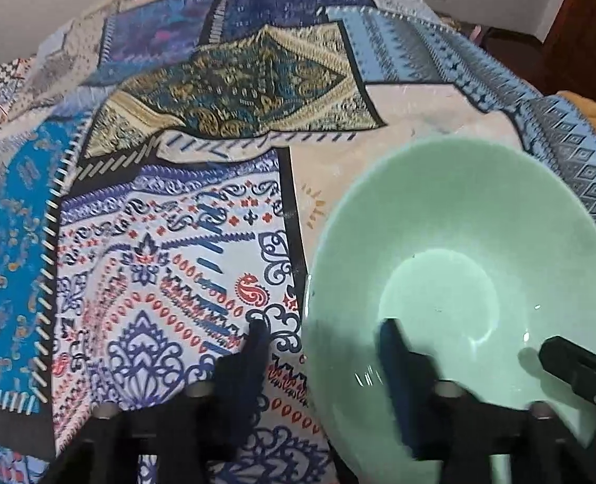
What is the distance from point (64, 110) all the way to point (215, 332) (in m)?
0.273

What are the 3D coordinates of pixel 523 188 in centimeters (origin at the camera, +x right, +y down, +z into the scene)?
(9.5, -2.4, 11.2)

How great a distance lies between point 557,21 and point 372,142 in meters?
2.102

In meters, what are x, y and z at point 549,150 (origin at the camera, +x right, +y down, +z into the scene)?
(0.179, -0.068, 0.173)

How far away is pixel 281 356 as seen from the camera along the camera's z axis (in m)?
0.131

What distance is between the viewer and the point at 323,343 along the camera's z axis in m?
0.101

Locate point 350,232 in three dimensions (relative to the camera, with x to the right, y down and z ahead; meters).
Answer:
(0.018, -0.004, 0.111)

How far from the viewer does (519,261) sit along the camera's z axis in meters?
0.124

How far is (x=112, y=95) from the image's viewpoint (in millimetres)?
231

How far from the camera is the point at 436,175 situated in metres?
0.118

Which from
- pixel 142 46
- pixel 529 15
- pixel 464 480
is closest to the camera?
pixel 464 480

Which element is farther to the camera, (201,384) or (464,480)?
(201,384)

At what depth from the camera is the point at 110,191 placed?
17.7 centimetres

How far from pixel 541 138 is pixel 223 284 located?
23.2 centimetres

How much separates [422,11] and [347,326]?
17.35 inches

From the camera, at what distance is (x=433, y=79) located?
25.6 cm

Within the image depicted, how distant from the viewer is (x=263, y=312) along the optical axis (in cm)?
14.0

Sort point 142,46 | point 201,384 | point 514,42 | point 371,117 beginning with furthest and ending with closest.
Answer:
point 514,42, point 142,46, point 371,117, point 201,384

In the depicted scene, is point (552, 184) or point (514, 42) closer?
point (552, 184)

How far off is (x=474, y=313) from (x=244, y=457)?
11.7cm

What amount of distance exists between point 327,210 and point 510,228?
0.088 meters

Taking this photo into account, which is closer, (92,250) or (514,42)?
(92,250)

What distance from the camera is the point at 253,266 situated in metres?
0.149
